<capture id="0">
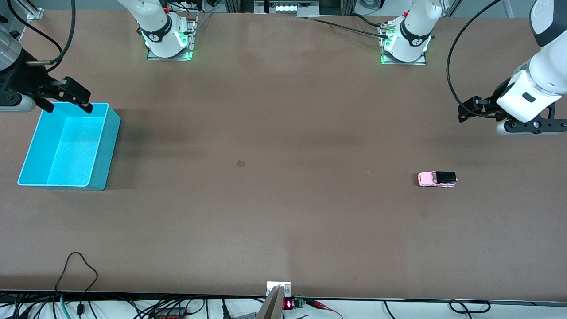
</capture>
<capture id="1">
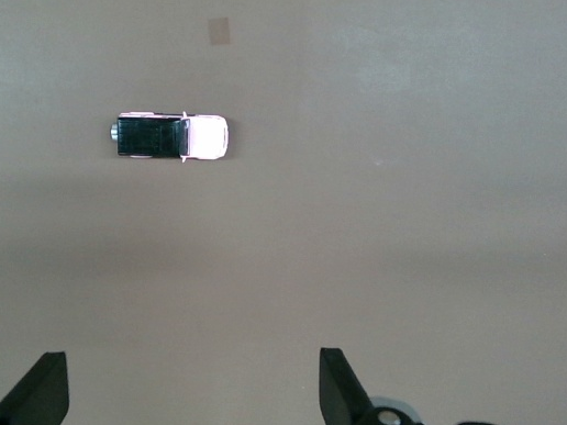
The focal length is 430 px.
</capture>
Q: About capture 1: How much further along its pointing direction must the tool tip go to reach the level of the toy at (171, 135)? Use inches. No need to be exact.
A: 13 inches.
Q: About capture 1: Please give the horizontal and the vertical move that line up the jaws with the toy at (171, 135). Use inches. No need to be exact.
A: Left by 2 inches, then up by 4 inches.
